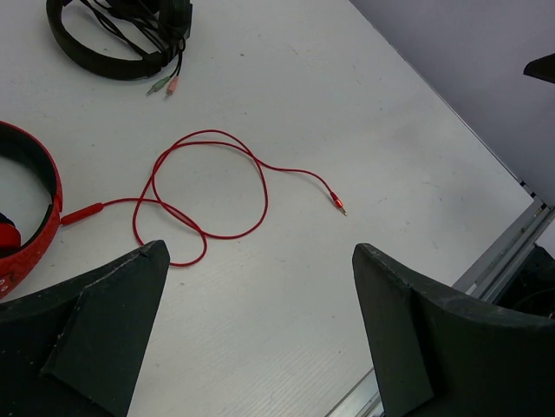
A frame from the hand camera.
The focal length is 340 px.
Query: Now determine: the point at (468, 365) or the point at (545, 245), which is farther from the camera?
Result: the point at (545, 245)
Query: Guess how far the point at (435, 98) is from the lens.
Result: 71.5 centimeters
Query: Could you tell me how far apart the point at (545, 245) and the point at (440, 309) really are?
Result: 69.4 centimeters
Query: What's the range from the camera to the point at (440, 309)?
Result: 7.3 centimeters
